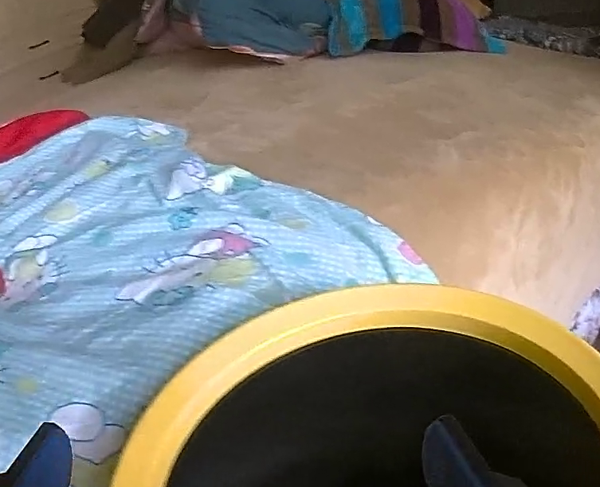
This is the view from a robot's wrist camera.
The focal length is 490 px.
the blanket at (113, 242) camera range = 42.1 cm
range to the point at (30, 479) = 8.4 cm
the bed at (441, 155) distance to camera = 53.8 cm
